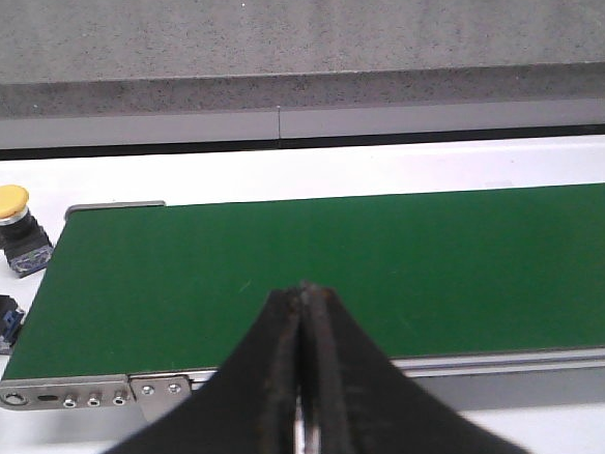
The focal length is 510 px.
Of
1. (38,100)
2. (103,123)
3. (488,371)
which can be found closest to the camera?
(488,371)

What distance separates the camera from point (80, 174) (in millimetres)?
550

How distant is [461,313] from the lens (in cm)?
33.4

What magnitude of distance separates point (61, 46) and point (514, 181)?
0.513m

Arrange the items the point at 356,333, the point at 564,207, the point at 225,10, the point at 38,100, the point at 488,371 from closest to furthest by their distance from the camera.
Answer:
the point at 356,333
the point at 488,371
the point at 564,207
the point at 38,100
the point at 225,10

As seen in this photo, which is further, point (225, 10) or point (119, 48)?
point (225, 10)

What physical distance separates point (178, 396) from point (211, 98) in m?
0.321

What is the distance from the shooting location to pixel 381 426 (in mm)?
64

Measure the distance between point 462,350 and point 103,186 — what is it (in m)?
0.396

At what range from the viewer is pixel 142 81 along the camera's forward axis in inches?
20.02

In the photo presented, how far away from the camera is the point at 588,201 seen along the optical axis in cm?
40.8

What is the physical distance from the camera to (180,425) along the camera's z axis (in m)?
0.065

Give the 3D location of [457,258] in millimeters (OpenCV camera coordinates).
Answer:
(111, 22, 367)

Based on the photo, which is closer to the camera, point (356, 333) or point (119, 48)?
point (356, 333)

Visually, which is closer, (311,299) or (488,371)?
(311,299)

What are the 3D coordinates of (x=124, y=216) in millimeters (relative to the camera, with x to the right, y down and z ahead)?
(-141, -9, 402)

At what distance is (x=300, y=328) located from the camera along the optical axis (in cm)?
10.2

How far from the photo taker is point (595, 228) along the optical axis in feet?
1.271

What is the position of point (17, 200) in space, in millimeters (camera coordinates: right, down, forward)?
(-229, -21, 407)

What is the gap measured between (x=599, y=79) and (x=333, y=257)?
383mm

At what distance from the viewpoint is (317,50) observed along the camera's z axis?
1.807ft

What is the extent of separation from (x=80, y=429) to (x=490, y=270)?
30.2 centimetres

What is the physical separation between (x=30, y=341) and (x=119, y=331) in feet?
0.177
